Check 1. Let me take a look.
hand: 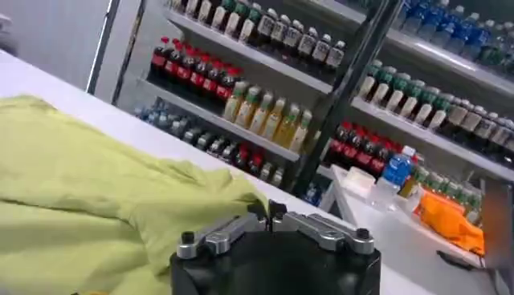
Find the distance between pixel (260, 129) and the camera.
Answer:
~1.31 metres
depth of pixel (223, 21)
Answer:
~1.27 metres
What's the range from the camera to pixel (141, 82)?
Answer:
~1.32 metres
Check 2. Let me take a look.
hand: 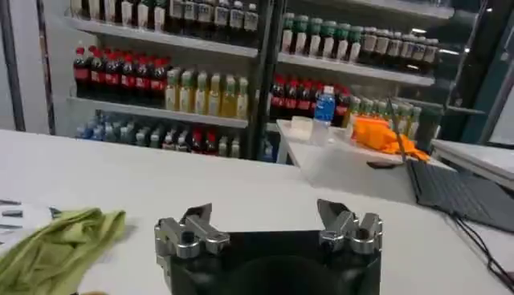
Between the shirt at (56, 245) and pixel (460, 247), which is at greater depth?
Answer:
Pixel (460, 247)
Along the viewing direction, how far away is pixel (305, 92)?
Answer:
~1.41 metres
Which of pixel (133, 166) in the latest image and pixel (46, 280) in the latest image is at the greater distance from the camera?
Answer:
Pixel (133, 166) in the latest image
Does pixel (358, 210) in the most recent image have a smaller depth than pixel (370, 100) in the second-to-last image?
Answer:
Yes
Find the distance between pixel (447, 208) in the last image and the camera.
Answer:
~0.58 metres
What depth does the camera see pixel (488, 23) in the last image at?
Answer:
~2.19 metres
